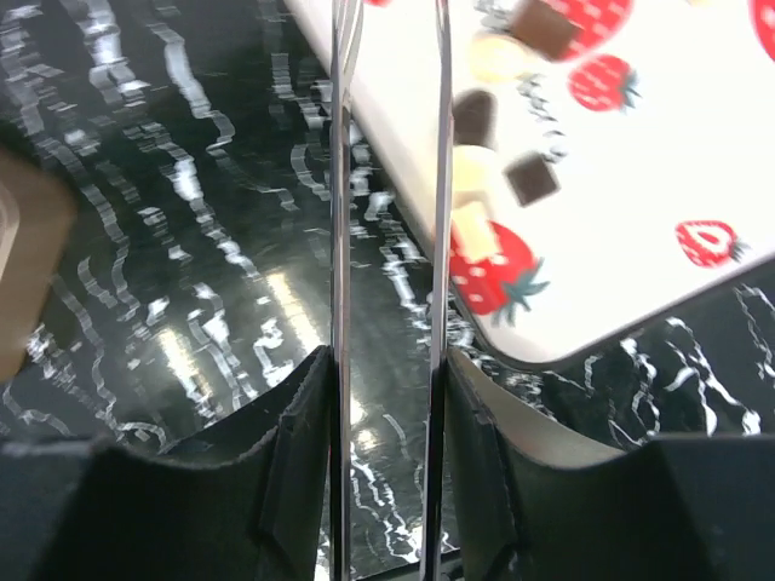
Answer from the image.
If you stood beside the camera facing the same way as the lens, which side is the white tray at <679, 157> on, right or left?
right
Suppose the dark square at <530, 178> gets flicked horizontally so it crosses the whole picture before leaving. Does it go left or right?
left
Would the centre of the photo get closer to the white tray at <679, 157> if the white tray at <679, 157> were nudged slightly rightward?
no
Turn this photo upside down. Is the dark square then to the right or left of the gripper?
left
